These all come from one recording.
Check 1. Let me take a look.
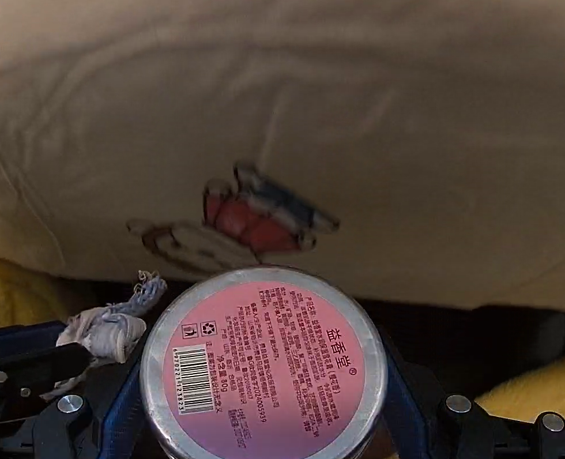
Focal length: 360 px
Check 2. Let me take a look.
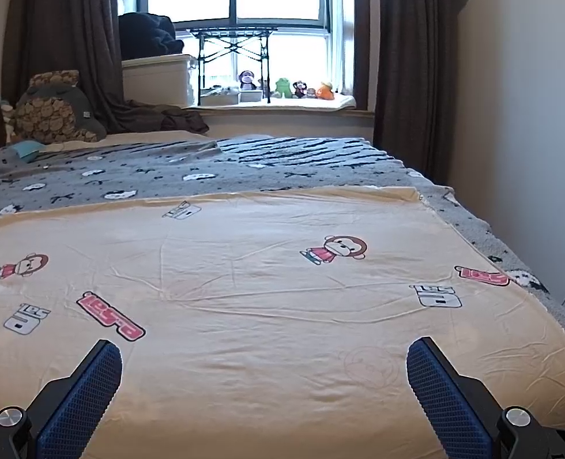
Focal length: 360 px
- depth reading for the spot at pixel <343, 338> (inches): 15.7
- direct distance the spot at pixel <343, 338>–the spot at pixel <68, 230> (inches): 24.3
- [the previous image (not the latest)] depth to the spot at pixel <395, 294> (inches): 8.0
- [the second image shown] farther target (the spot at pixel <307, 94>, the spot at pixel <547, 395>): spot at pixel <307, 94>
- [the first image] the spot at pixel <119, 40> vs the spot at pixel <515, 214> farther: spot at pixel <515, 214>
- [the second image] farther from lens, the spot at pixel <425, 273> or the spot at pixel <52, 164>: spot at pixel <52, 164>
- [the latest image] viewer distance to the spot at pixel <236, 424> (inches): 11.5
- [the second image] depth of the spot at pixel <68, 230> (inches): 26.6
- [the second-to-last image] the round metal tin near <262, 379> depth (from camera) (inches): 3.2
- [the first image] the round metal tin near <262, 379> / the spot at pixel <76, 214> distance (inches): 5.5
